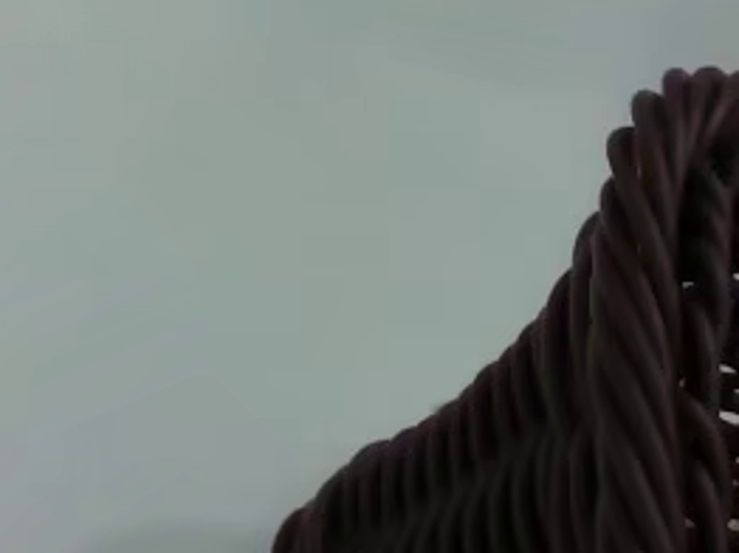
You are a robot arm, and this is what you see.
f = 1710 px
<question>Which is farther out, point (241,503) or point (105,100)?</question>
<answer>point (105,100)</answer>
<question>depth from camera for point (52,424)</question>
<answer>about 38.7 cm</answer>
<question>For my depth test, please say which of point (517,190) and point (119,421) is the farther object.</question>
<answer>point (517,190)</answer>
<question>Looking at this photo, what's the depth of point (511,181)?</question>
<answer>about 47.2 cm</answer>
<question>What's the z-distance of point (229,60) from the camera?</question>
<answer>about 48.2 cm</answer>
